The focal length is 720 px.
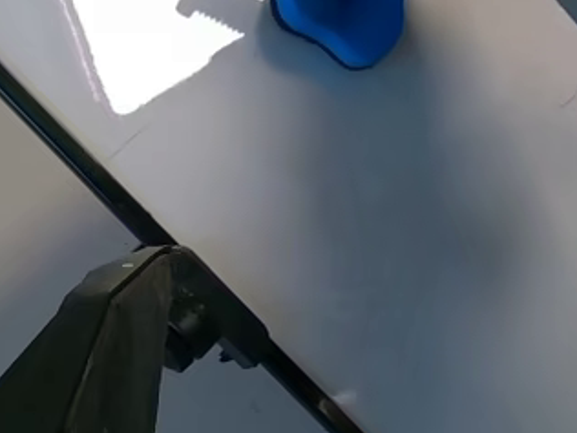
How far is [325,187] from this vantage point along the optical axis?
19.7 centimetres

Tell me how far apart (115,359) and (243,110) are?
0.114 m

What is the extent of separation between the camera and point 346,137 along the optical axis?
20.3 cm

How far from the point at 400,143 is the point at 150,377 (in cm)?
12.3

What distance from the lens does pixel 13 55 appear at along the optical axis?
0.184 meters

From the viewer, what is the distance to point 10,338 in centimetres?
17.9

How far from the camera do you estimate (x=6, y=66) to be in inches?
7.23

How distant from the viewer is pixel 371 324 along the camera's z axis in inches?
7.44

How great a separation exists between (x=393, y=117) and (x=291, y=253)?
0.173 feet

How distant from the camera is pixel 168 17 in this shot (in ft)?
0.641

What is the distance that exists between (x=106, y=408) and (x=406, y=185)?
133 millimetres

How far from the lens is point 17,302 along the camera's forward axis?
18.1 cm

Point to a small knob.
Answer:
(188,327)

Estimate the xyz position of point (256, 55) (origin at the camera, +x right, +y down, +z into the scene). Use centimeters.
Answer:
(-0.9, -4.4, 20.1)

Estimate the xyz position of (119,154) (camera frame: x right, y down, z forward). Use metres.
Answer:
(-0.042, -0.015, 0.183)
